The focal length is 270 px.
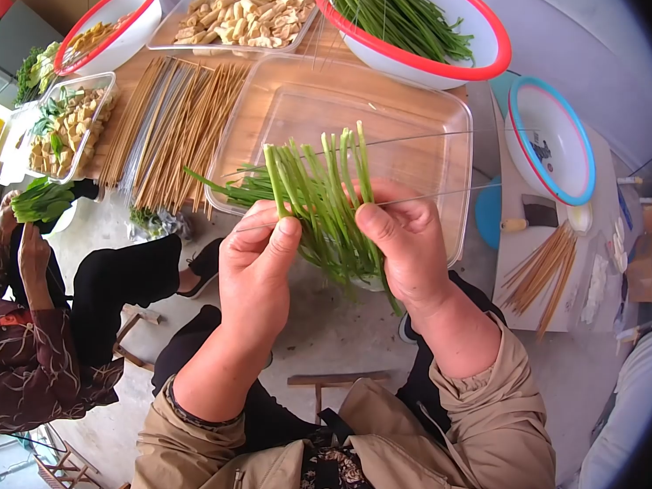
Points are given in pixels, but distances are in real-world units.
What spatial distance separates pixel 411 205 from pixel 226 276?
165mm

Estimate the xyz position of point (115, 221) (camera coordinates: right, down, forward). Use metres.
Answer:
(-0.851, -0.088, 0.857)

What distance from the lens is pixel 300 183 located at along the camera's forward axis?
7.22 inches

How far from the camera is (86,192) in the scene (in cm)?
64.6

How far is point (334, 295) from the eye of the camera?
84.3cm

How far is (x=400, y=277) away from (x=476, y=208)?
0.77 meters

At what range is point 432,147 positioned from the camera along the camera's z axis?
40.0 centimetres

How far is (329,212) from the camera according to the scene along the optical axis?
8.11 inches

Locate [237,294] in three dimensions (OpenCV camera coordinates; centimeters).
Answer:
(-7.0, 4.1, 20.7)

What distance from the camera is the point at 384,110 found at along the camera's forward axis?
16.07 inches

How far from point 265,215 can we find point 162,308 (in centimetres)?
86.4

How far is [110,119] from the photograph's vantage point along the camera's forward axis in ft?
1.33

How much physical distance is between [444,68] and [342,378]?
2.803 feet

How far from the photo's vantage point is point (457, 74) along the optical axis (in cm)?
30.2

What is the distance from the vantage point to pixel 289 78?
414 mm

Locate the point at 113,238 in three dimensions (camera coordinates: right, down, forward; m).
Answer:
(-0.861, -0.016, 0.857)
